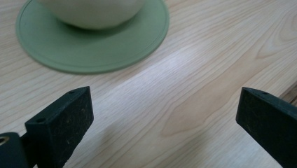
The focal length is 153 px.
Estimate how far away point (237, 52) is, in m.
0.157
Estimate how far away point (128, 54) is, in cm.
14.2
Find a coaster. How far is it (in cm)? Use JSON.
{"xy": [94, 45], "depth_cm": 14.5}
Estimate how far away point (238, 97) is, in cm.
13.1
